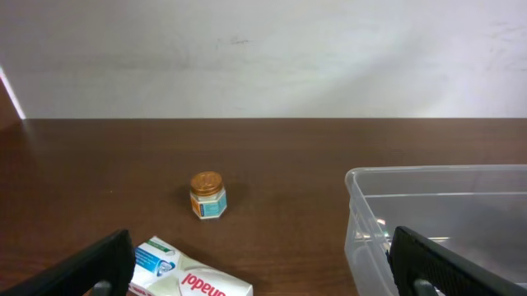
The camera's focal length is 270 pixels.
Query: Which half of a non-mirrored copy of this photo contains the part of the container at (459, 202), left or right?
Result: right
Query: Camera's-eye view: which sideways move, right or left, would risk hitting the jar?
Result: left
